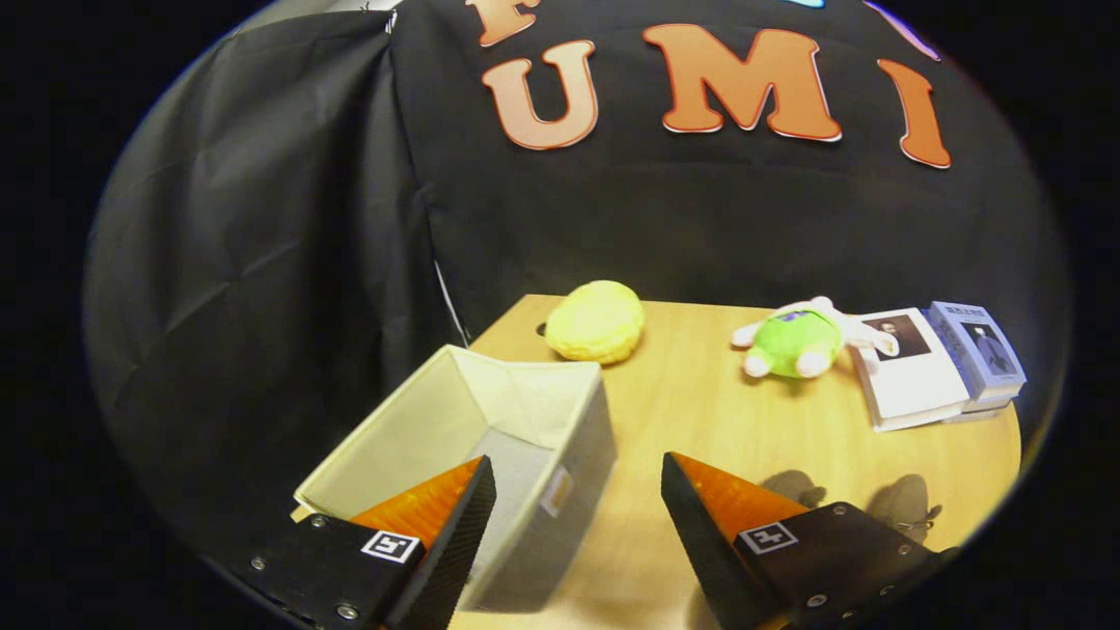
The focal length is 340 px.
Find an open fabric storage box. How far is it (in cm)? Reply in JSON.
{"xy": [522, 431], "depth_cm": 37.7}
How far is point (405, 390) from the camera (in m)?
0.293
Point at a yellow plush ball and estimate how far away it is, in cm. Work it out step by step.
Pixel: (595, 320)
Endpoints: (549, 314), (644, 329)
Apparent size = sqrt((644 - 549)**2 + (329 - 314)**2) = 96 px
Real size ~ 14.8 cm
Distance from the camera = focal length * real size / apparent size = 340 * 14.8 / 96 = 52.4 cm
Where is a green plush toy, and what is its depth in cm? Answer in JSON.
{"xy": [797, 340], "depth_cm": 35.5}
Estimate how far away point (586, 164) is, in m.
0.659
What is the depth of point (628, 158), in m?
0.609
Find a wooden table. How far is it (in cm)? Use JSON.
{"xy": [711, 421], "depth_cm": 38.6}
